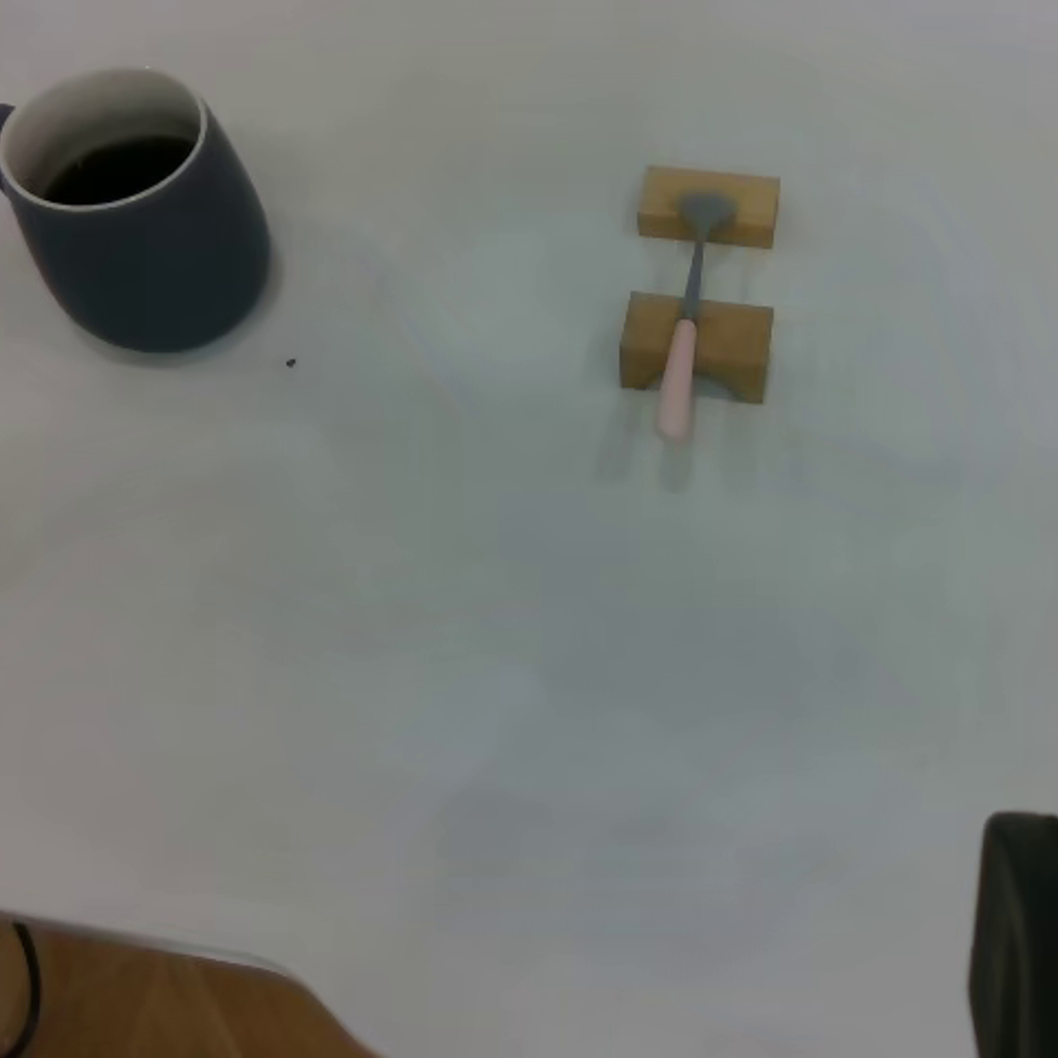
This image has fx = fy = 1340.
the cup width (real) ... 90 millimeters
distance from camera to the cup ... 573 millimeters
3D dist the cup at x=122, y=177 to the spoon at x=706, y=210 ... 252 millimeters
